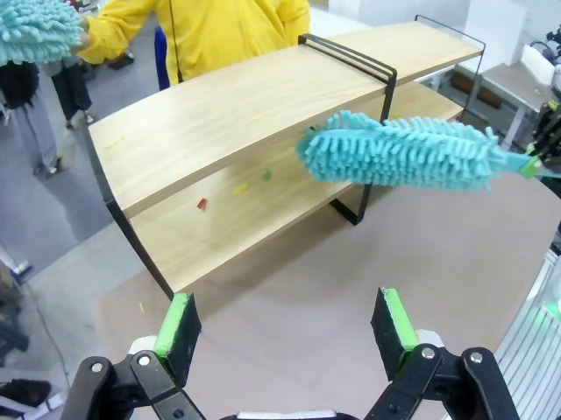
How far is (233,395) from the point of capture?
0.475 metres

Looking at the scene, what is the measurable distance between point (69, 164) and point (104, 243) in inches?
39.75

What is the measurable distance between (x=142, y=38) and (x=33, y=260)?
3.805m

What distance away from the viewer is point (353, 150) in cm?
40.8

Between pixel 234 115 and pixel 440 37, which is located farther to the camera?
pixel 440 37

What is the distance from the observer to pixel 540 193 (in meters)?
0.741

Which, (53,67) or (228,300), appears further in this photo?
(53,67)

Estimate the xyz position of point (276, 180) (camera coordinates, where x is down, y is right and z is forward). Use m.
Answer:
(-0.060, -0.007, 0.560)

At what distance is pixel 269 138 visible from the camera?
13.86 inches

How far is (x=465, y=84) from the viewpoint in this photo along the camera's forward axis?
213.8 centimetres

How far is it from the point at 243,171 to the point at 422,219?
16.81 inches

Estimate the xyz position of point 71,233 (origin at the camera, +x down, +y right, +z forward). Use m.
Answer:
(0.119, -1.342, 1.738)

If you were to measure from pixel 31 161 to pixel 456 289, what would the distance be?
285.2 cm

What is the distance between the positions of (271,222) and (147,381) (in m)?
0.426

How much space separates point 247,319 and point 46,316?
5.156 ft

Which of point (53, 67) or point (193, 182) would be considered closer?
point (193, 182)

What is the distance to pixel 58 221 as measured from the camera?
180.4cm

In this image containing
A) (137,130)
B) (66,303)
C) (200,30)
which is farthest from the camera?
(66,303)

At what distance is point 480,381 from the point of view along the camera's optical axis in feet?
0.246

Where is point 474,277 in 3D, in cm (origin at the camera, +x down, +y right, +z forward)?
(13.7, 42.2, 59.4)

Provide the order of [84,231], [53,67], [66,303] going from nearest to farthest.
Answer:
[66,303] < [84,231] < [53,67]

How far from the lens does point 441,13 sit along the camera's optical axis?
1873 millimetres

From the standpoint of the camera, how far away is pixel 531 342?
60.3 cm
